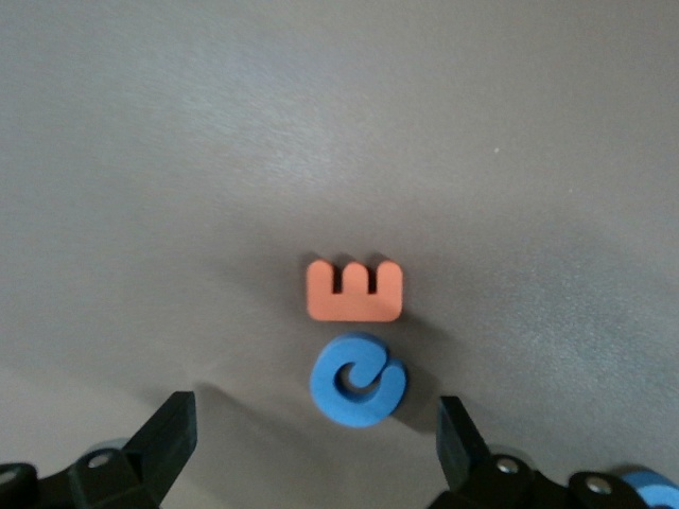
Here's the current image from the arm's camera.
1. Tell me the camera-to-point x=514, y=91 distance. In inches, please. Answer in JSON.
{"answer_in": 5.3}
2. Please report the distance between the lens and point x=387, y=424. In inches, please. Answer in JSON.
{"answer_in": 6.0}
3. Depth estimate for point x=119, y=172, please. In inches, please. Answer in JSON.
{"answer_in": 5.7}
